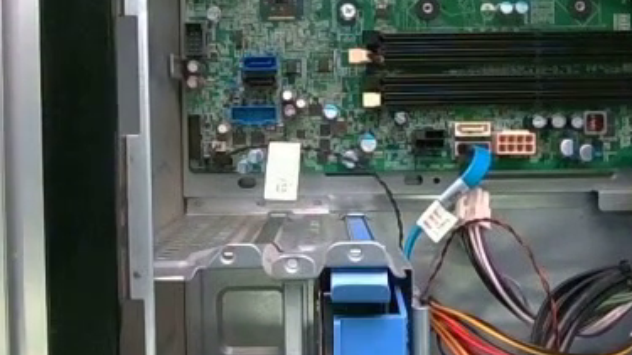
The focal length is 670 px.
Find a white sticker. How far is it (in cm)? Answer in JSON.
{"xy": [283, 155], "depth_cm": 27.1}
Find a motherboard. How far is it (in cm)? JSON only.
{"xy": [385, 14], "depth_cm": 32.4}
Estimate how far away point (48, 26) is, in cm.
17.2
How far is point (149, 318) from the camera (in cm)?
18.0
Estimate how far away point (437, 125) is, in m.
0.324
